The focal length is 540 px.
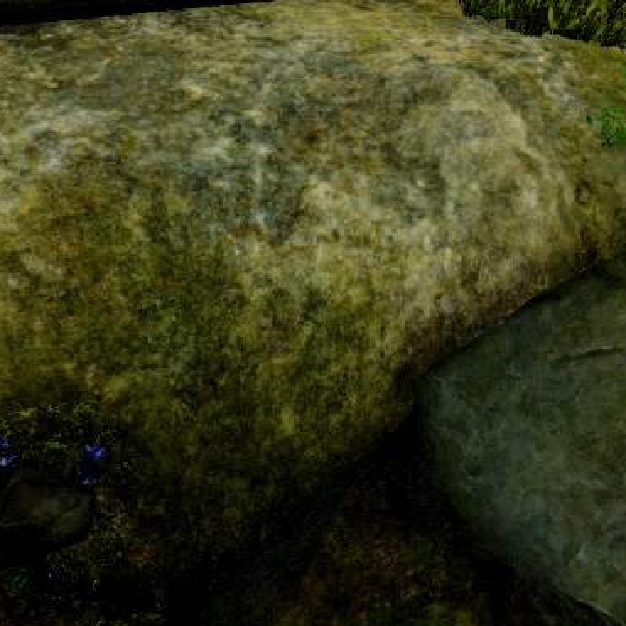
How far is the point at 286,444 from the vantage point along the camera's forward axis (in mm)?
4305

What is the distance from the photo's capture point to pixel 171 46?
5602 millimetres

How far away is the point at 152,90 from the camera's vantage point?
5.10 meters

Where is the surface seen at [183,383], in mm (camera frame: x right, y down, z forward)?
(-941, 543, 3989)

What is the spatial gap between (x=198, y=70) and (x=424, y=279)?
9.46ft

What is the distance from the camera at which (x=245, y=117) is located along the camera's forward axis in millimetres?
4931

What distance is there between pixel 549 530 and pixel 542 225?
8.22 feet

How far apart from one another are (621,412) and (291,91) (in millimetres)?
3855

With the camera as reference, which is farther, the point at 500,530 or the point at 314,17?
the point at 314,17

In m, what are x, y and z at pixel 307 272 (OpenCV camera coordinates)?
(-0.03, -0.30, 4.45)

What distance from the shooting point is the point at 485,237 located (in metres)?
4.51

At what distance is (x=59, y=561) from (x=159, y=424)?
107 cm

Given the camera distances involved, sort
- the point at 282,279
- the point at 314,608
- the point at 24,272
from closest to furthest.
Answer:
the point at 314,608
the point at 24,272
the point at 282,279

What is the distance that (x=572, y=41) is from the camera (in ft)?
20.4

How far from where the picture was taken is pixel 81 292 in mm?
3969

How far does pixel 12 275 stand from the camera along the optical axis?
385 centimetres

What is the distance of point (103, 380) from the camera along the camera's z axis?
149 inches

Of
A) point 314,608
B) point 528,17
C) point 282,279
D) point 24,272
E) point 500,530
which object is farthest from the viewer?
point 528,17

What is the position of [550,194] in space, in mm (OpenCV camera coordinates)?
(2033, -975, 4626)

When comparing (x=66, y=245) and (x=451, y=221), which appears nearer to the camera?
(x=66, y=245)

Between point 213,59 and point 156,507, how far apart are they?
408 cm

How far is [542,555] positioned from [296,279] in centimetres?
273

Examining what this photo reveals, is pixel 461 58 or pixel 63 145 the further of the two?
pixel 461 58
